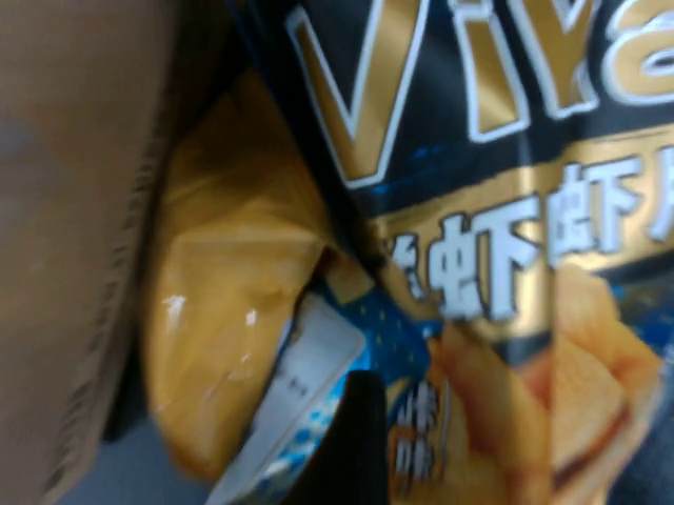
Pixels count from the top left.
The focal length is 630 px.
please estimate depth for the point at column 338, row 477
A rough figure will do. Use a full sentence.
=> The photo places the point at column 338, row 477 at a depth of 3in.
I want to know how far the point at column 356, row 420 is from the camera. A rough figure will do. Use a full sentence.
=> Along the camera's viewing axis, the point at column 356, row 420 is 4in out.
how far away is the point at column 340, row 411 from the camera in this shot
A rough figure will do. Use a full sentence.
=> Seen from the camera, the point at column 340, row 411 lies at a depth of 4in.
